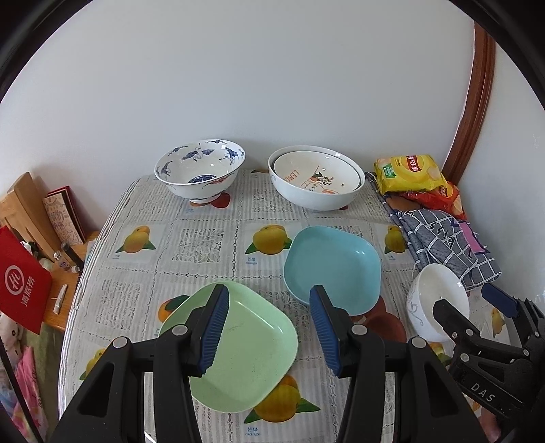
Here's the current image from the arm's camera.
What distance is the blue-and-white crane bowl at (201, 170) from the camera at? Around 444 mm.
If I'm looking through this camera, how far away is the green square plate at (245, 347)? Around 228 mm.
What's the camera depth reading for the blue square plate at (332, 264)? Around 314 mm.
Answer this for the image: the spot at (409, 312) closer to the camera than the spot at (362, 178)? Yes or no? Yes.
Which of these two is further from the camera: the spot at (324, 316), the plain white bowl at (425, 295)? The plain white bowl at (425, 295).
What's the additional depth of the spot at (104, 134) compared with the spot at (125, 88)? Around 65 mm.
